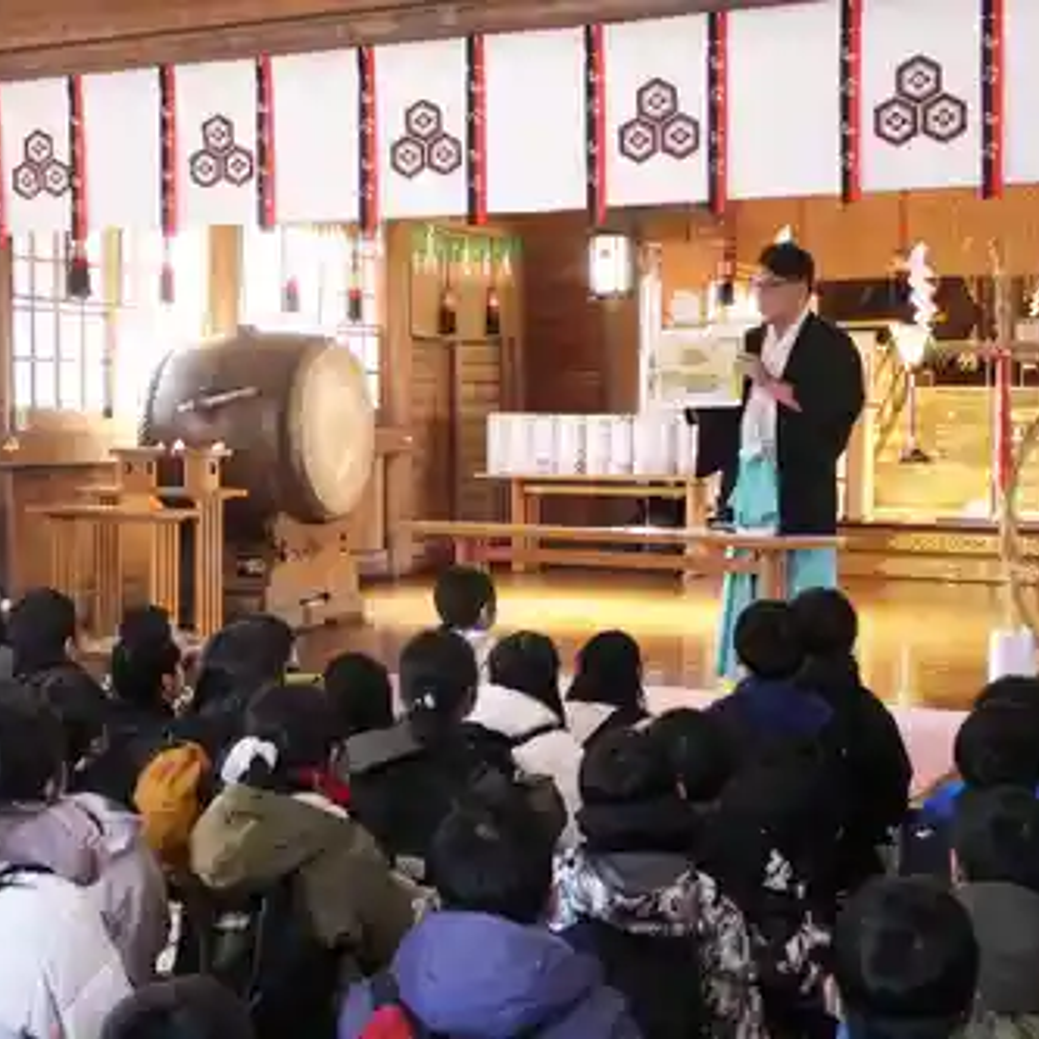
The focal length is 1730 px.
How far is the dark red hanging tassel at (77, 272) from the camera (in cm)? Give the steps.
Endpoints: (78, 238), (78, 298)
Real size ≈ 31.3 cm
Size in pixels = 298 - 238 = 60 px
Distance from the camera = focal length * real size / size in pixels = 1730 * 31.3 / 60 = 902.5 cm
